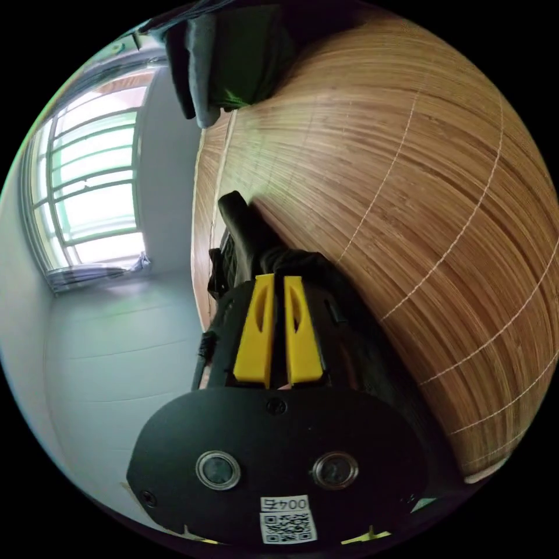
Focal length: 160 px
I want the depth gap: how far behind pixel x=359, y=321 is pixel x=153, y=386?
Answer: The extra depth of pixel x=153, y=386 over pixel x=359, y=321 is 81 cm.
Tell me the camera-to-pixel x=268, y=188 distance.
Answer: Along the camera's viewing axis, pixel x=268, y=188 is 23 cm out.
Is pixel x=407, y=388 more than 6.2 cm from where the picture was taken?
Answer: Yes
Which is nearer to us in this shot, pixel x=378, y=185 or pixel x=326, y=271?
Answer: Comparing pixel x=378, y=185 with pixel x=326, y=271, the nearer to the camera is pixel x=378, y=185.
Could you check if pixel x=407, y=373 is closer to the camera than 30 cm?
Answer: Yes
